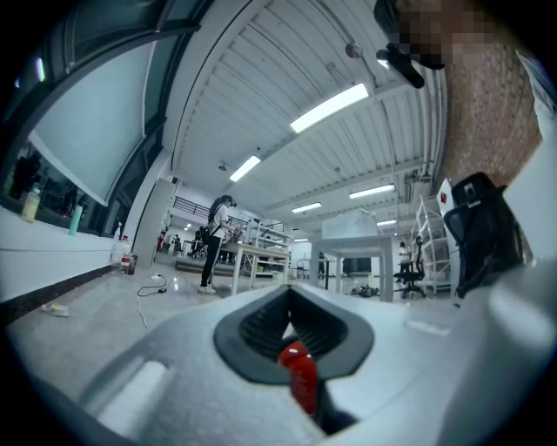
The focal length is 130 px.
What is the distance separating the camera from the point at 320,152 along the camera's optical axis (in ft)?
8.237

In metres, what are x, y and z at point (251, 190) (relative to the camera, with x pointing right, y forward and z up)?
(-1.043, 4.115, 0.993)

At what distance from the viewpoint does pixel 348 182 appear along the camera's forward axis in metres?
3.141

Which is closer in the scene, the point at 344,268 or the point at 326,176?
the point at 326,176

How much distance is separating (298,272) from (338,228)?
13.928 ft

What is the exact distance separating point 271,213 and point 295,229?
1121 millimetres

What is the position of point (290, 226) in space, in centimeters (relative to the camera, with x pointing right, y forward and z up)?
(27.5, 520.6, -23.7)

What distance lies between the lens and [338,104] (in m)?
1.281

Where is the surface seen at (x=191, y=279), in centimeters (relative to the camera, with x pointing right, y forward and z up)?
(-170.6, 204.5, -108.8)

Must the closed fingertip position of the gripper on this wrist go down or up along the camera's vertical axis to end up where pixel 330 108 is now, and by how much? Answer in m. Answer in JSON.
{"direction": "up", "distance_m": 1.537}

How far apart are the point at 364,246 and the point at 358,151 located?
2.455 metres

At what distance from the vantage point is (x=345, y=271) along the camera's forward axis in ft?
21.928

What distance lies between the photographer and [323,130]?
2.012m

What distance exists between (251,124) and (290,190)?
2.248m

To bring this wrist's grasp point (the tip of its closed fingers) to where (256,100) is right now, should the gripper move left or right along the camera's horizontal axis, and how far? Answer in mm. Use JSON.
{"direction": "left", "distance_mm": 430}

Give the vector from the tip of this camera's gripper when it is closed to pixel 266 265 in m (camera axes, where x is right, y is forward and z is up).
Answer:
(-0.598, 4.402, -1.524)

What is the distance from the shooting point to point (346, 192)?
146.83 inches

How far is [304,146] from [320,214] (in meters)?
3.279

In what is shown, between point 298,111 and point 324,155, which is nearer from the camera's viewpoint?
point 298,111

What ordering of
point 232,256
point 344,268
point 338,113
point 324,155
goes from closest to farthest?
1. point 338,113
2. point 324,155
3. point 232,256
4. point 344,268

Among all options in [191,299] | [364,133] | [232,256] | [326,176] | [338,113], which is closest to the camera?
[191,299]

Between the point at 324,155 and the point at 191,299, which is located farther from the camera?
the point at 324,155

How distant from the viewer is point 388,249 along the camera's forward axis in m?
0.646

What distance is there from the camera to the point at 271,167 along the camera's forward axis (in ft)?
10.148

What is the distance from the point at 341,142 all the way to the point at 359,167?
2.937ft

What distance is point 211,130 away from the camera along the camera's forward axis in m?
2.098

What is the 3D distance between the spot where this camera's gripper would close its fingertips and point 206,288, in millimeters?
2039
